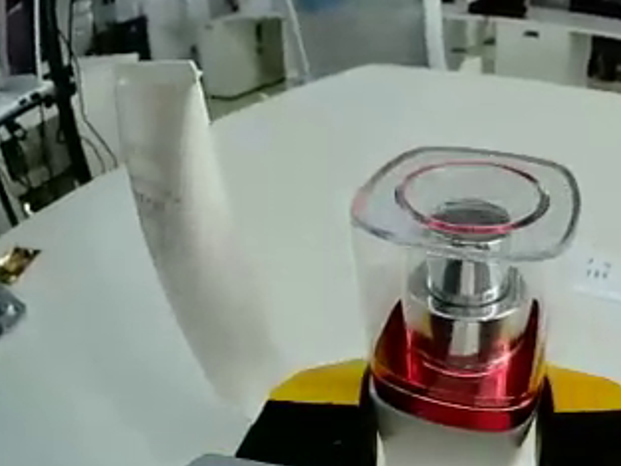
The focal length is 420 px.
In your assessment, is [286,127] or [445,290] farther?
[286,127]

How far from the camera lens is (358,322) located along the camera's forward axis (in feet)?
0.890

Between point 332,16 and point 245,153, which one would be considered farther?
point 332,16

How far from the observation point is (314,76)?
116.1 cm

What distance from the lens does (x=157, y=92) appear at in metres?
0.109

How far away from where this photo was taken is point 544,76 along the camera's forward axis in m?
1.756

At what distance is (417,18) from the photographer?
89.8 centimetres

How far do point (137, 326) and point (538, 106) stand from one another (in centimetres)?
63.1

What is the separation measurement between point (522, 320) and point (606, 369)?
18.2 cm

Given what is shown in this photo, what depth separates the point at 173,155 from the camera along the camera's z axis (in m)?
0.112

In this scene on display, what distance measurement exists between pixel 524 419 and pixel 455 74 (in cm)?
83.5

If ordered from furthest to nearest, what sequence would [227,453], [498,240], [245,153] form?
[245,153], [227,453], [498,240]

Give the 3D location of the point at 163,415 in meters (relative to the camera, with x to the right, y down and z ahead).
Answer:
(-0.096, 0.109, 0.229)

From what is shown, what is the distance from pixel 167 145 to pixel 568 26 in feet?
7.231

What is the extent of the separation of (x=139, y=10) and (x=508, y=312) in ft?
15.794

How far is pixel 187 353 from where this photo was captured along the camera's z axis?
0.269m

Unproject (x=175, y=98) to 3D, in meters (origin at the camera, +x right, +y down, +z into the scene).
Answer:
(-0.037, -0.033, 0.103)

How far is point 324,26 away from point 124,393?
101.5cm

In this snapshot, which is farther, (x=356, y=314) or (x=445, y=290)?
(x=356, y=314)

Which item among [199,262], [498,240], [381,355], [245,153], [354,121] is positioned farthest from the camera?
[354,121]

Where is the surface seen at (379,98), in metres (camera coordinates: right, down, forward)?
(0.112, -0.228, 0.681)

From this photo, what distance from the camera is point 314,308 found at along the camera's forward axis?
28.9 cm

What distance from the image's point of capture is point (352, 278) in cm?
30.8
